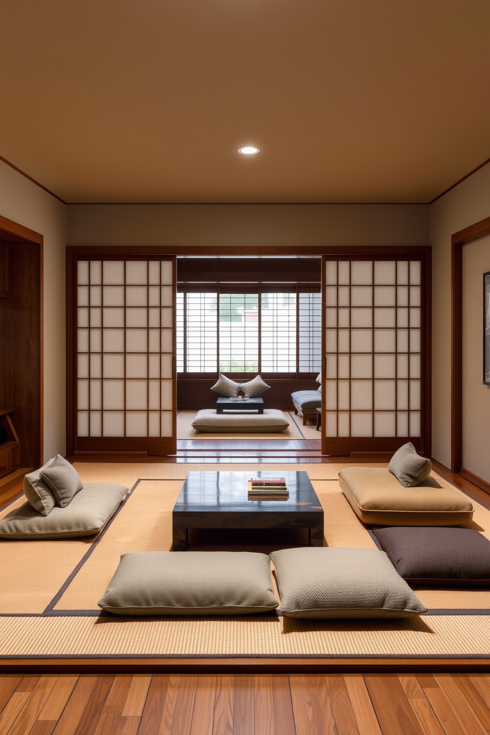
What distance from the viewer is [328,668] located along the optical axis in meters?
2.00

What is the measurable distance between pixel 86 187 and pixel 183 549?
3763mm

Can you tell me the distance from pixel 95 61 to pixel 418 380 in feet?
15.0

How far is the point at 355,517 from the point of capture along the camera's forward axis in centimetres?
370

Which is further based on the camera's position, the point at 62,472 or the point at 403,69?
the point at 62,472

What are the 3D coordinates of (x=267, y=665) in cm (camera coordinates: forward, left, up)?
(200, -9, -119)

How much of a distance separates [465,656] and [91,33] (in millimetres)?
3333

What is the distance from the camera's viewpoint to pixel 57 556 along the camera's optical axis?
119 inches

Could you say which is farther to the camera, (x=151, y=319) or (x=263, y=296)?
(x=263, y=296)

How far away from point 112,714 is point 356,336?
4762 millimetres

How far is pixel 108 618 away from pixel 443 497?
2287mm

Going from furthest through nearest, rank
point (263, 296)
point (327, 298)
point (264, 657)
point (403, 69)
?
point (263, 296) > point (327, 298) > point (403, 69) > point (264, 657)

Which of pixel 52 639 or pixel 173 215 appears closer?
pixel 52 639

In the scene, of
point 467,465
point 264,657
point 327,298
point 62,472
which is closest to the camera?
point 264,657

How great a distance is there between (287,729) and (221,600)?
2.17ft

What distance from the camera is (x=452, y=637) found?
2.18 metres

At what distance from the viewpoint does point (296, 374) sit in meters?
9.84

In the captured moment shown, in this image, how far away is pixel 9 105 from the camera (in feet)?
10.7

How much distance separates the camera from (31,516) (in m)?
3.33

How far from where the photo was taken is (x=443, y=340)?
17.5ft

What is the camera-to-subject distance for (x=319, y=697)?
6.10ft

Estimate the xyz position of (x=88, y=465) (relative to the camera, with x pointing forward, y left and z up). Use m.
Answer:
(5.32, 1.66, -1.04)

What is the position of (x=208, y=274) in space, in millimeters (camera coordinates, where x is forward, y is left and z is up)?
(9578, 700, 1772)
